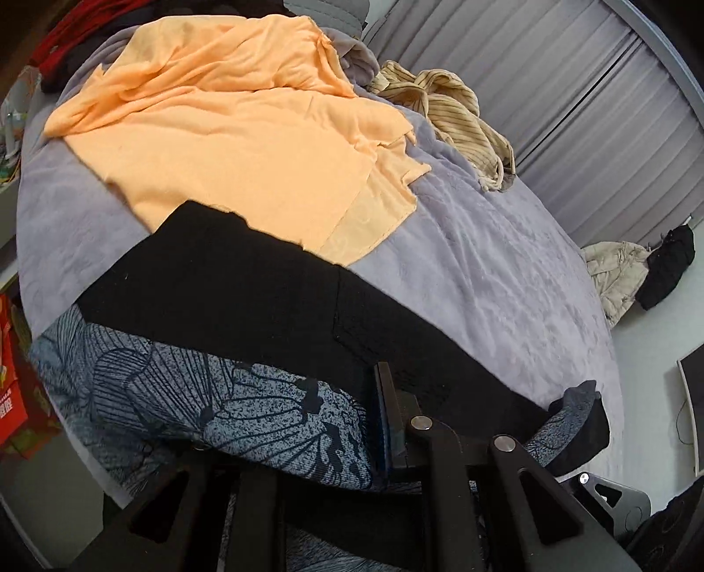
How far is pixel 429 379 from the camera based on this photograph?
175 millimetres

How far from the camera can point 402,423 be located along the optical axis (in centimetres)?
7.8

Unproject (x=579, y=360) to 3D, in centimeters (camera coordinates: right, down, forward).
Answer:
(49.3, 13.2, 42.9)

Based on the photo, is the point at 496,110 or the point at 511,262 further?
the point at 496,110

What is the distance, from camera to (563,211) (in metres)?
1.401

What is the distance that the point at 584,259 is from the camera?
3.713 ft

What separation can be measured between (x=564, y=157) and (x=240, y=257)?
78.58 inches

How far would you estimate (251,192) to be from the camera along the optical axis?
9.30 inches

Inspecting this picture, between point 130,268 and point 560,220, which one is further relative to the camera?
point 560,220

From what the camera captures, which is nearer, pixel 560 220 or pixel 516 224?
pixel 516 224

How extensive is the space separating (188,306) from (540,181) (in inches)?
79.08

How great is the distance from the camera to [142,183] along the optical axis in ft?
0.526

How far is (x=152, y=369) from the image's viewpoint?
71 mm

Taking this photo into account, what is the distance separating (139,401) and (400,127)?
1.817ft

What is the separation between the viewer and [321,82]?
0.395 metres

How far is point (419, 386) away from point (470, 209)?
1.365 ft

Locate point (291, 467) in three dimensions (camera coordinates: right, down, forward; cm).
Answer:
(-1.7, 4.6, 6.3)

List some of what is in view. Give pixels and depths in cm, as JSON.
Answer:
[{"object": "bed", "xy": [484, 273], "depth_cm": 38.3}, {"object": "pants", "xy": [247, 282], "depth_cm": 15.7}, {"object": "striped beige garment", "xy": [458, 115], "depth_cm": 64.0}, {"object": "orange garment", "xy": [238, 132], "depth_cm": 27.2}]
